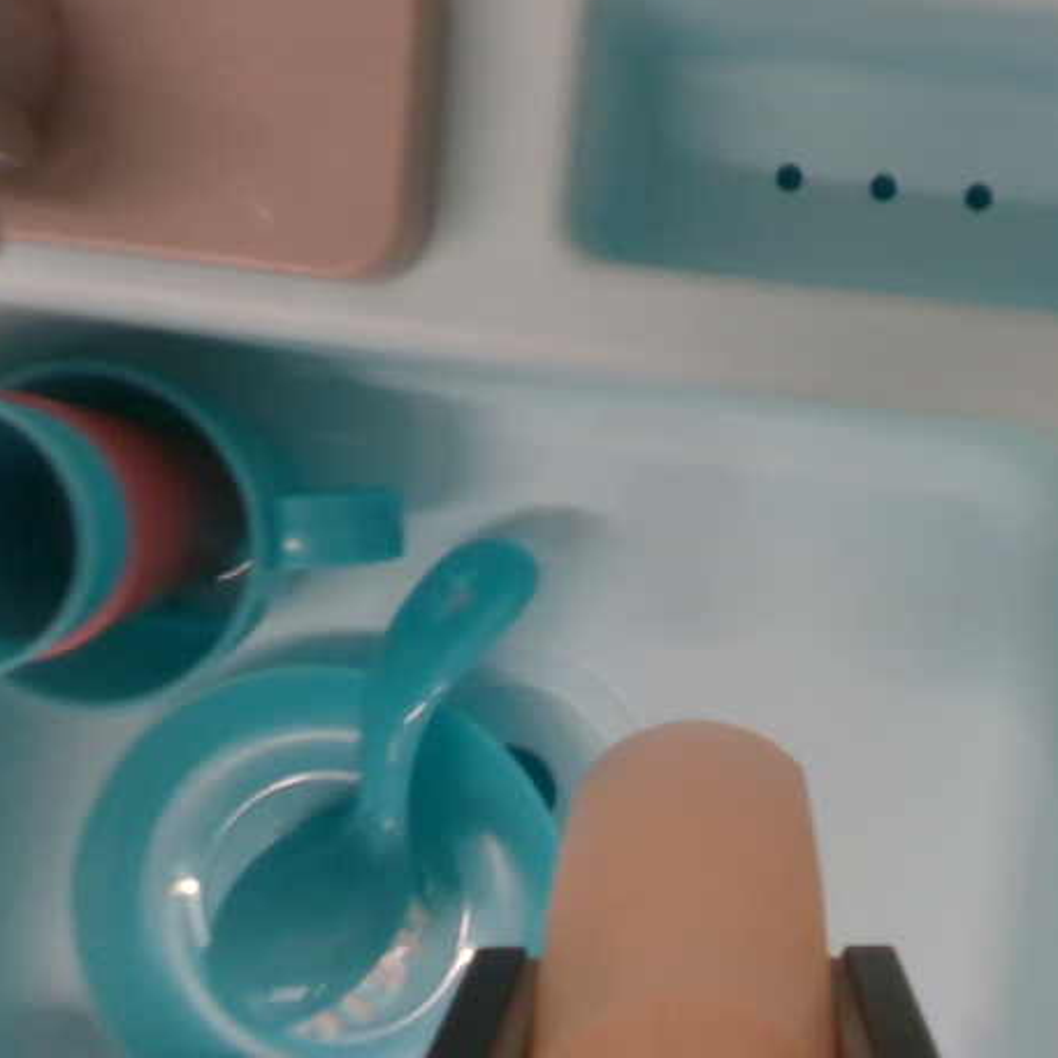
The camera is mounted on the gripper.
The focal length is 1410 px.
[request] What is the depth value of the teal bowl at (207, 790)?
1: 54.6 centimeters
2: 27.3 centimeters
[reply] 2: 27.3 centimeters
